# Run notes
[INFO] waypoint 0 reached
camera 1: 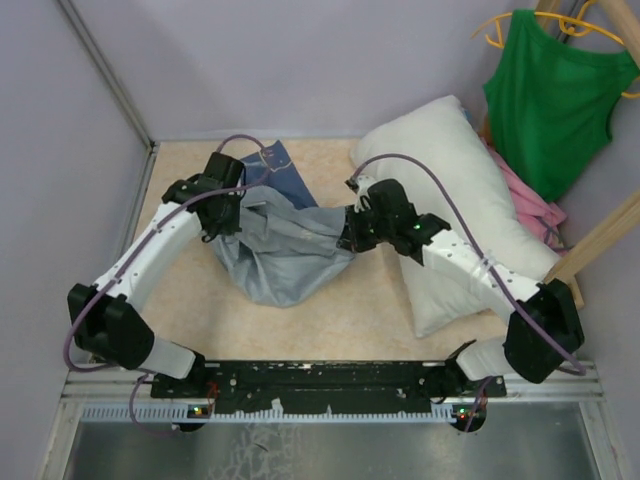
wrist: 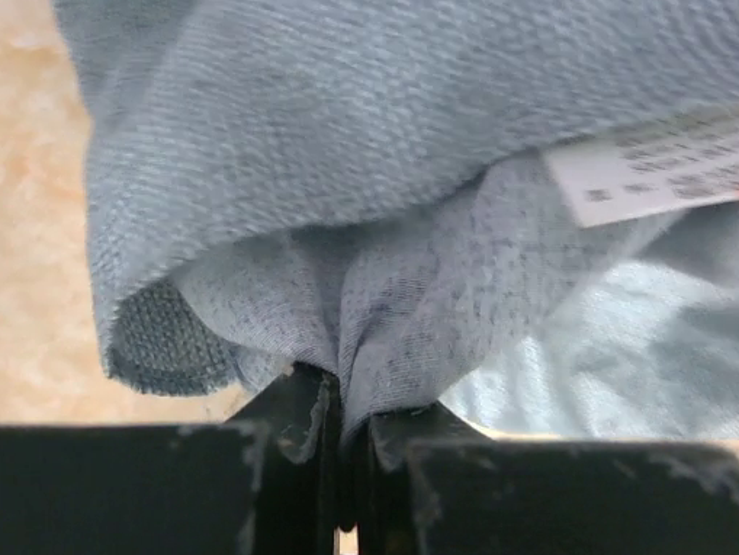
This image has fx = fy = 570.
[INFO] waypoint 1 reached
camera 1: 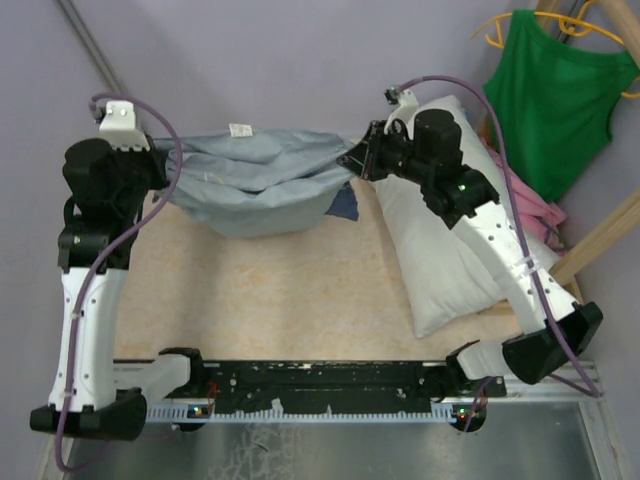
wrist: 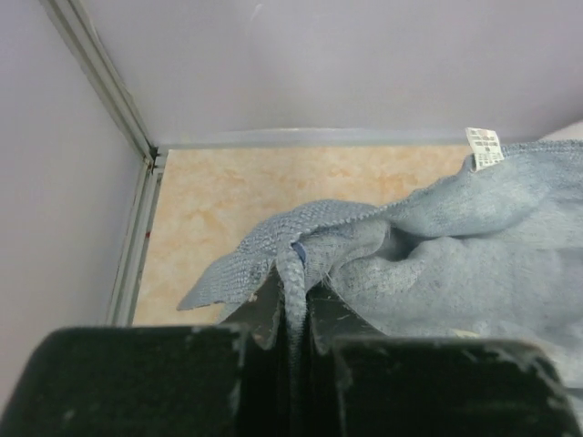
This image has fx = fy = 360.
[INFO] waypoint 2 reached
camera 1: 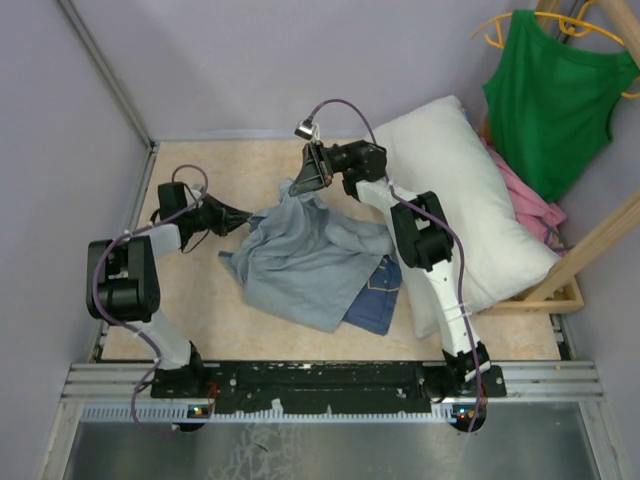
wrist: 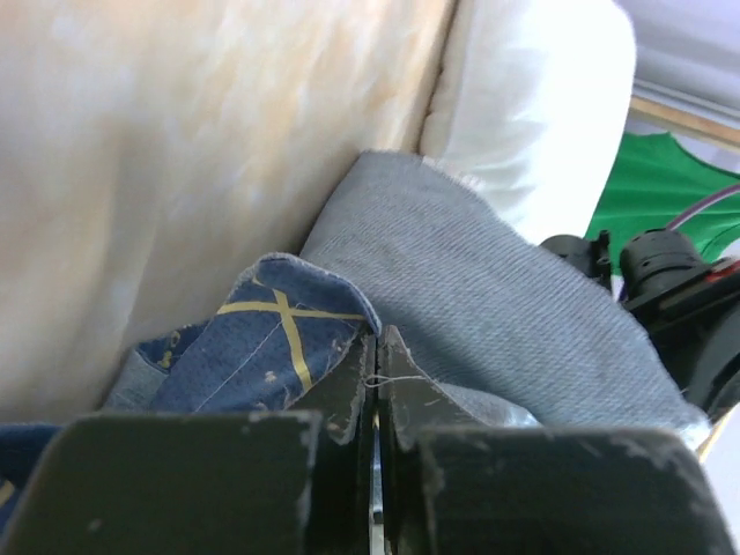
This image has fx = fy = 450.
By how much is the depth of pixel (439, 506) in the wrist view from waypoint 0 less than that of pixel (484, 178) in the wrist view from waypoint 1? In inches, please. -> 7.1in
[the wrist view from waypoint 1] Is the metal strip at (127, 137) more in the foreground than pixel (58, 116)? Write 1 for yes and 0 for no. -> 0
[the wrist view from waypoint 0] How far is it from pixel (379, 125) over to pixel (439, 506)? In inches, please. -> 4.0in
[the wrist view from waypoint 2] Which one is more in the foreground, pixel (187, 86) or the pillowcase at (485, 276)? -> pixel (187, 86)
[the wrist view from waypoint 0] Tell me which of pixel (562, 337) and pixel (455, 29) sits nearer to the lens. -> pixel (455, 29)
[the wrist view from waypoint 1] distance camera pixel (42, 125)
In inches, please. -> 17.7in
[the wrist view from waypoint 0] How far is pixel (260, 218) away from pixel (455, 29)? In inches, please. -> 2.3in
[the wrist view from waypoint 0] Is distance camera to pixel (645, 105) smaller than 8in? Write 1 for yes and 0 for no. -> 1
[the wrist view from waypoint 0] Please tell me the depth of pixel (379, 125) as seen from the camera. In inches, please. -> 4.8in
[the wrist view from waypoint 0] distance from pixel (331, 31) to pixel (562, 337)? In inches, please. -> 7.9in
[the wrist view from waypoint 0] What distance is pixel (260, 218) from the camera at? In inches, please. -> 4.8in
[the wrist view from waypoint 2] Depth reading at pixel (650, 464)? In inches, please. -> 1.2in
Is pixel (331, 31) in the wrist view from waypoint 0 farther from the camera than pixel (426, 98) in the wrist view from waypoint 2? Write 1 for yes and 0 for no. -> 0
